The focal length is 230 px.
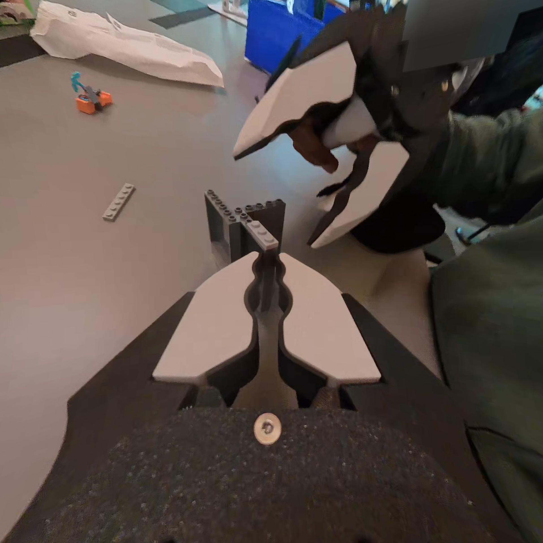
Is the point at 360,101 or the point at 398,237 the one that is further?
the point at 398,237

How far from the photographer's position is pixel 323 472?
0.043 m

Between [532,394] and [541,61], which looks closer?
[532,394]

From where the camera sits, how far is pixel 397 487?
0.136ft

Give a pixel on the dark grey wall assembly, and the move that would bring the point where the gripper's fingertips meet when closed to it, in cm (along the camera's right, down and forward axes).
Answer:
(243, 220), offset (-1.6, -2.3, 0.1)

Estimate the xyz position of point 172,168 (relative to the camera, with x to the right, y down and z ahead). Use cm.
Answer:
(-11.3, -11.8, 25.9)

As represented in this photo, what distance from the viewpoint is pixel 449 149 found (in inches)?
10.11

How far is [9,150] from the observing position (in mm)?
208

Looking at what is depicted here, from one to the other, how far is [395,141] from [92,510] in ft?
0.687

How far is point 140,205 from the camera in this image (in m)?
0.219

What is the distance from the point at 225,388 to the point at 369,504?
0.043 meters

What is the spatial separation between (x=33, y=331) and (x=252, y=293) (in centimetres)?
14.9

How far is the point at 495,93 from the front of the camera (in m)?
0.703

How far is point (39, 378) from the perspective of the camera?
131 mm

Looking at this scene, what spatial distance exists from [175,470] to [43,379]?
14.5 centimetres

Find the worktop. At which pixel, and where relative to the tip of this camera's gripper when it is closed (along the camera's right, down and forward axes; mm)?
[117,279], offset (-116, 15, 30)

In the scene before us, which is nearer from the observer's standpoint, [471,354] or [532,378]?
[532,378]

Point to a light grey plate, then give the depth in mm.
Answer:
(261,233), 131 mm

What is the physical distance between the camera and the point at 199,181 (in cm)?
26.0

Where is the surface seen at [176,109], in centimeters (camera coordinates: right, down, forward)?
(-13.7, -23.4, 32.9)
